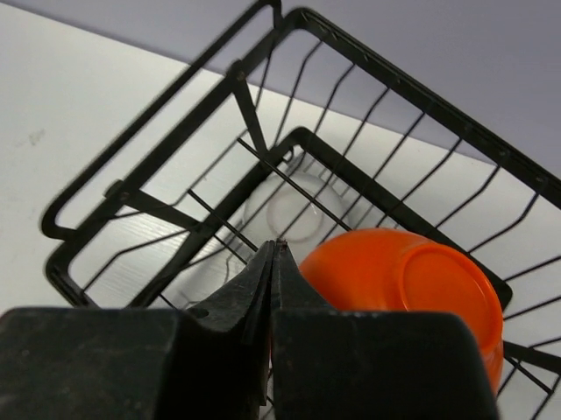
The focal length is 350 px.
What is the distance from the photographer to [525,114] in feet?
1.10

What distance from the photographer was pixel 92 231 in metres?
0.18

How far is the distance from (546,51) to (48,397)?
36.0 centimetres

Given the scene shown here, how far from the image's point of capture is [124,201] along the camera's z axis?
188 millimetres

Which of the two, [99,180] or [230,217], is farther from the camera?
[99,180]

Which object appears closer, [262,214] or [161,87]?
[262,214]

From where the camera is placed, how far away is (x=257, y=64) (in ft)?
0.67

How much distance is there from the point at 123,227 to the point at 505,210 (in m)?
0.47

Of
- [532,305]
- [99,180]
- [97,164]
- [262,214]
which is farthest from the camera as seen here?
[99,180]

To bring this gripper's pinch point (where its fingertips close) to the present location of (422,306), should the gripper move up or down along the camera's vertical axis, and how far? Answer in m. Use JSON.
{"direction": "down", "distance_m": 0.020}

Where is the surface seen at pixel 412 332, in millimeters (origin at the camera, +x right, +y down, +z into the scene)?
(12, 12, 33)

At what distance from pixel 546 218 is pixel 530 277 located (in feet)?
0.25

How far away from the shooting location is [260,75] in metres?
0.45

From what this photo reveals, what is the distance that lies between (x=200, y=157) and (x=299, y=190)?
0.18 meters

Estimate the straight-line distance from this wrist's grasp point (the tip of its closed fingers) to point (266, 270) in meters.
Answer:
0.04

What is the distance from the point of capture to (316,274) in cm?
16.4

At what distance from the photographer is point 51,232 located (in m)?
0.16

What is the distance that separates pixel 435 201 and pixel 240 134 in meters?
0.26

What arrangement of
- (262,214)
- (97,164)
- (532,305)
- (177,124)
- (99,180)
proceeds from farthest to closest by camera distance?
(99,180), (532,305), (262,214), (177,124), (97,164)

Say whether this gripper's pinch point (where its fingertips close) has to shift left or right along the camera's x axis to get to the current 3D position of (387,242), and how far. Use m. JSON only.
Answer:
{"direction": "right", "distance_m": 0.052}

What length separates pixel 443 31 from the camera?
0.29m

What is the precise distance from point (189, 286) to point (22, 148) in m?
0.31

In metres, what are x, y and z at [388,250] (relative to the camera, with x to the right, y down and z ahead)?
(0.046, 0.019, 0.155)

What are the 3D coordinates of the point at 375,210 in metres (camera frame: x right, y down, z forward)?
(0.103, 0.002, 0.400)

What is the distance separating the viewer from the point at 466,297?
14.1 cm

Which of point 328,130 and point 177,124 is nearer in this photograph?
point 177,124

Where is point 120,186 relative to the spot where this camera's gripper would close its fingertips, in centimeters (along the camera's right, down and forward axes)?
(-8.2, -3.0, 3.0)
